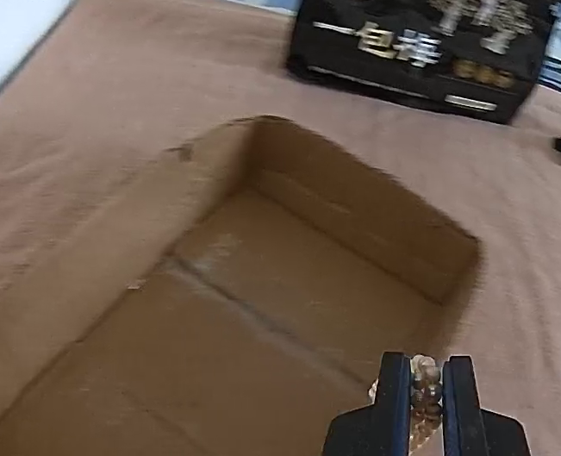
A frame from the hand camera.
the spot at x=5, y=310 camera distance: 21.9 cm
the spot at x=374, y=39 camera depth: 43.2 cm
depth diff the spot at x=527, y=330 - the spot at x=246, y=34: -18.5 cm
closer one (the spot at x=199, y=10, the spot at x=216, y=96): the spot at x=216, y=96
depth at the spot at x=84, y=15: 47.7 cm
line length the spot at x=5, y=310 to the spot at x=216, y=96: 26.9 cm
